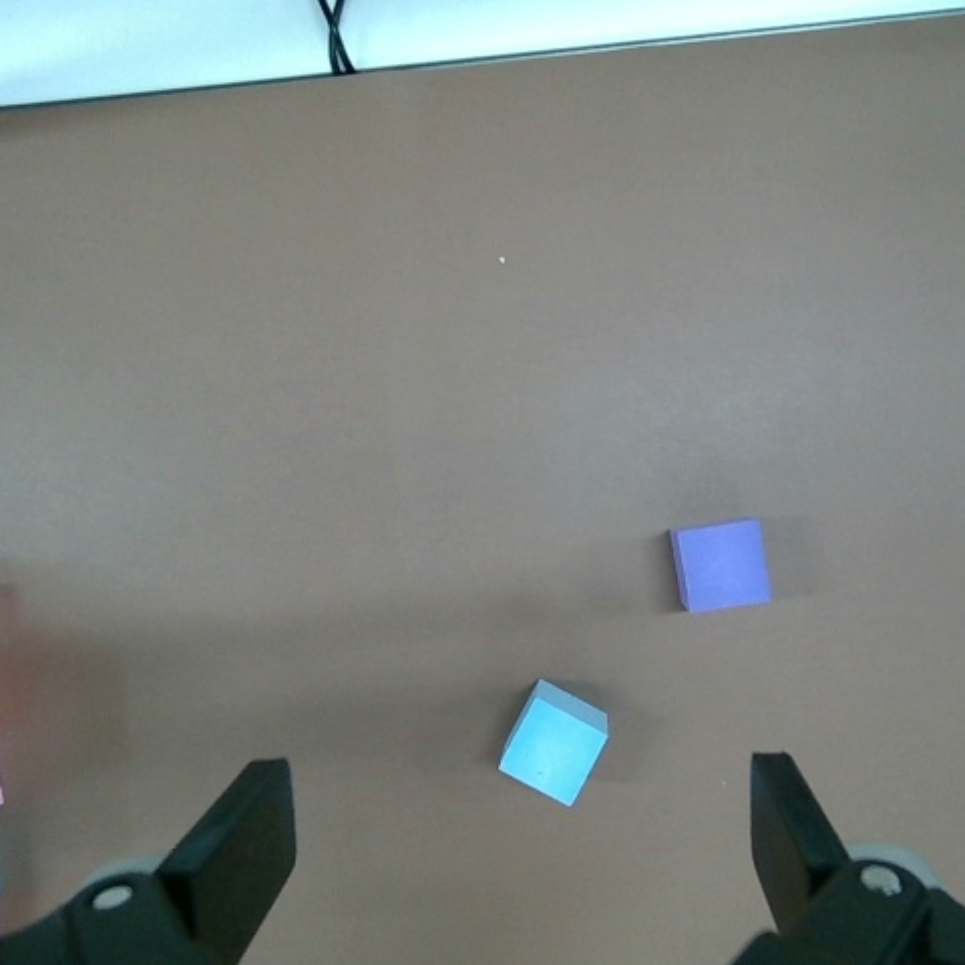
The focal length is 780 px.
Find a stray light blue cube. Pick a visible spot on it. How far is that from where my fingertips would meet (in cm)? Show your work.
Where the fingertips would meet: at (522, 768), depth ≈ 16.4 cm
Stray light blue cube: at (557, 738), depth ≈ 55.9 cm
Ahead = object depth - fingertip depth = 55.9 - 16.4 = 39.5 cm
Right of the fingertips ≈ -0.1 cm
Down from the fingertips ≈ 12.2 cm
Distance = sqrt(ahead^2 + right^2 + down^2) = sqrt(39.5^2 + (-0.1)^2 + 12.2^2) = 41.3 cm
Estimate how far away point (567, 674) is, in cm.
61.8
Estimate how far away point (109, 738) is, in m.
0.623
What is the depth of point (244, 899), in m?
0.126
